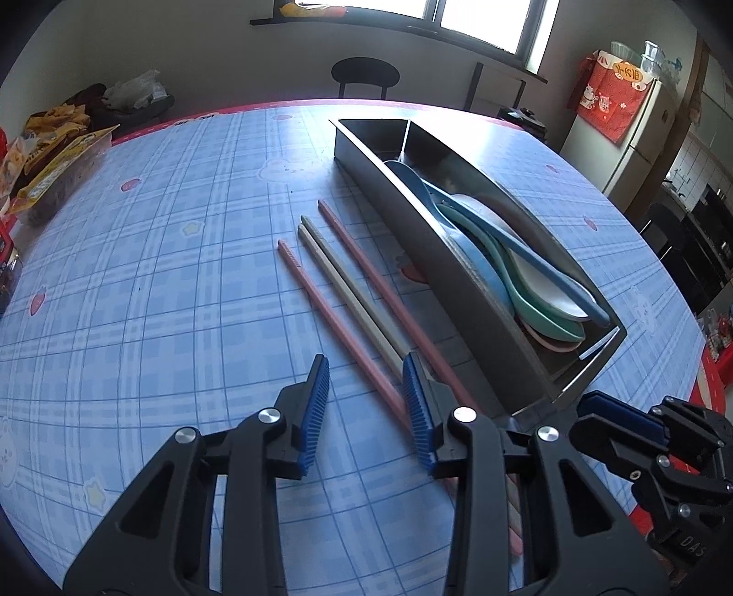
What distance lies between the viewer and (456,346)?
149 mm

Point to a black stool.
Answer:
(364, 76)

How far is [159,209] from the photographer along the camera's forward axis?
18.6 centimetres

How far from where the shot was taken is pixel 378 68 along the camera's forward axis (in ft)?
2.523

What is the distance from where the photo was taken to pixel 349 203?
0.213m

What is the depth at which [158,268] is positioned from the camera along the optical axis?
0.495ft

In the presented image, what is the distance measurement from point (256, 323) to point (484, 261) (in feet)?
0.445

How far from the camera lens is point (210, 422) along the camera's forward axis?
0.346 feet

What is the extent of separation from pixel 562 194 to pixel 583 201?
0.053 meters

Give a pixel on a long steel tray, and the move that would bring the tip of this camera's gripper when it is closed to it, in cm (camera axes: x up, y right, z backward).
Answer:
(412, 202), offset (8.7, 2.7, -2.4)

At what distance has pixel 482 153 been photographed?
33.8 cm

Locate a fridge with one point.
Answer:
(642,133)

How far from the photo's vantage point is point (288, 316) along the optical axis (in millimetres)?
146

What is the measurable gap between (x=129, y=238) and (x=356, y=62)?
0.982m

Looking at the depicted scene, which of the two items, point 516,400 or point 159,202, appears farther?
point 159,202

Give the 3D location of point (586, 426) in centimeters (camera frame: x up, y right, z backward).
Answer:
(-5.6, 9.2, -8.2)

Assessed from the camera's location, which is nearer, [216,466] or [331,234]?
[216,466]

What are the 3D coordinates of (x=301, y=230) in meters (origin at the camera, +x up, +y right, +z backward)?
(0.043, -0.044, -0.182)

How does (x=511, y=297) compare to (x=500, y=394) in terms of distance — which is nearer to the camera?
(x=500, y=394)

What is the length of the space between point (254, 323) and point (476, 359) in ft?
0.399
